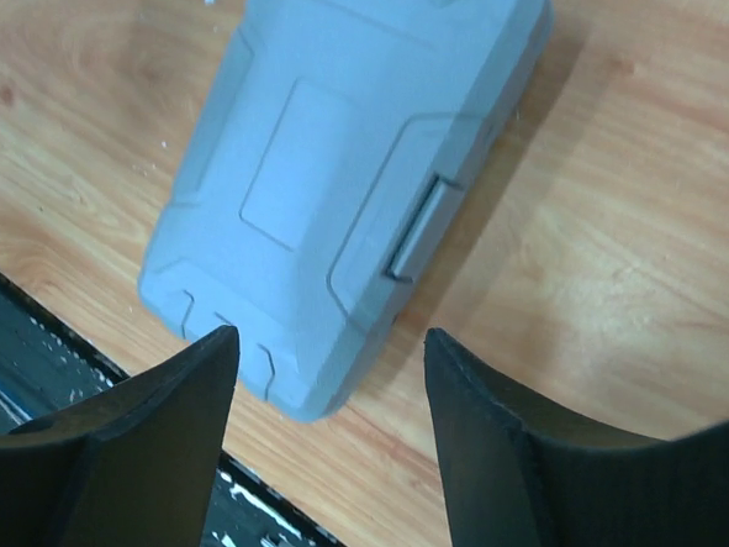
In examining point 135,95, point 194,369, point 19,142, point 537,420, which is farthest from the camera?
point 19,142

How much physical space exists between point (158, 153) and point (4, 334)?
0.19m

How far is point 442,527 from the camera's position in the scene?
0.760 feet

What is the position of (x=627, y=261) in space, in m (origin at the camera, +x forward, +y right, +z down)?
(0.199, 0.108, -0.005)

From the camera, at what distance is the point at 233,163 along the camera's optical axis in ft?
0.67

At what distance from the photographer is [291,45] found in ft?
0.63

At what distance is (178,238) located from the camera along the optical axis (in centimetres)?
21.7

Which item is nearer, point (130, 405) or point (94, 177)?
point (130, 405)

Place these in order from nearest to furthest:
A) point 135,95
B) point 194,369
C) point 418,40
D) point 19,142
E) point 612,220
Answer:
point 194,369 → point 418,40 → point 612,220 → point 135,95 → point 19,142

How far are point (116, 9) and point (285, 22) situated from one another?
158 mm

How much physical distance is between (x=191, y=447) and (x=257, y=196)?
12.0cm

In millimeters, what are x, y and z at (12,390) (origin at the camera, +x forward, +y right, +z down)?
(331, -251, 84)

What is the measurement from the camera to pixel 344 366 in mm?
197

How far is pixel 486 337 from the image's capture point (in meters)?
0.22

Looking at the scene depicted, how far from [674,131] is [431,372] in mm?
141

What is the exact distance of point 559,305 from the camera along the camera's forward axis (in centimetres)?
20.9

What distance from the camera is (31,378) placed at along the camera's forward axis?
32.5cm

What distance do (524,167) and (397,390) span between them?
11.9cm

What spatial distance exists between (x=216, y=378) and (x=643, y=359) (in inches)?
6.73

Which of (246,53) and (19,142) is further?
(19,142)

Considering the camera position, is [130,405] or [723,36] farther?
[723,36]

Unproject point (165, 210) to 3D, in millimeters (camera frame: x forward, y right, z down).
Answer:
(221, -93, -29)

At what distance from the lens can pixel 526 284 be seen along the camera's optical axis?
0.699 feet
